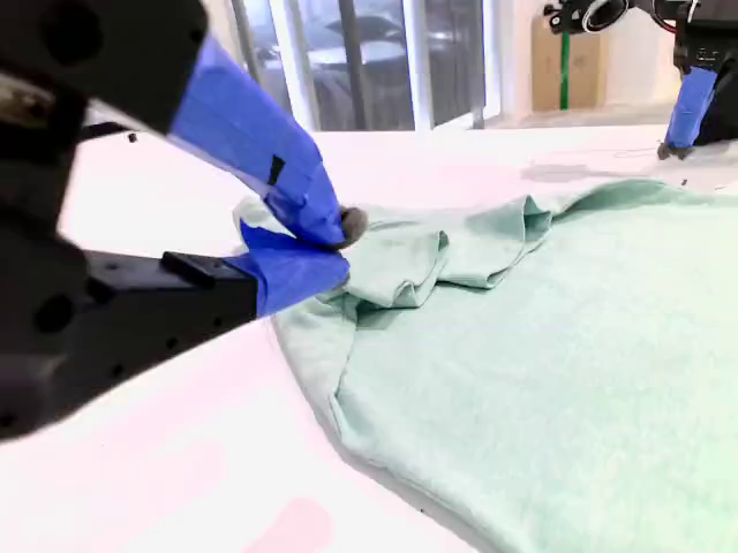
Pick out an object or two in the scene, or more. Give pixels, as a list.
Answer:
- bunched fabric (461, 260)

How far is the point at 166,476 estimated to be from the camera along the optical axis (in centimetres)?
15.0
